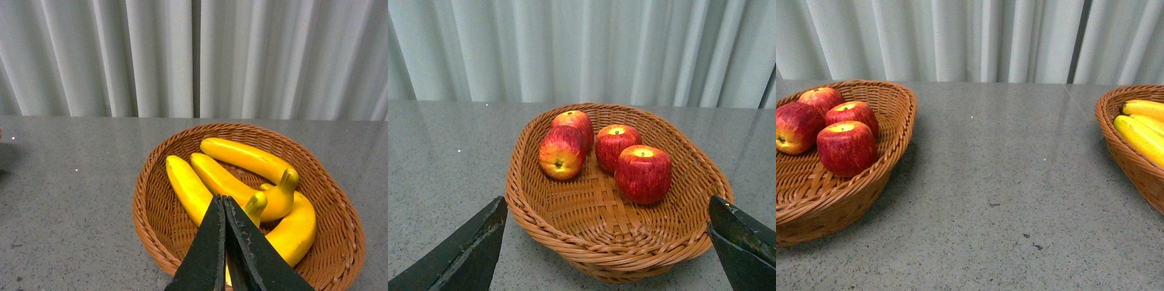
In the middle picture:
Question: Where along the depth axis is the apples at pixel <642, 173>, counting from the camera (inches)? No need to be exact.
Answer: 11 inches.

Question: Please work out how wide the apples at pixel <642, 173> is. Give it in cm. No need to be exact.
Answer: It measures about 7 centimetres.

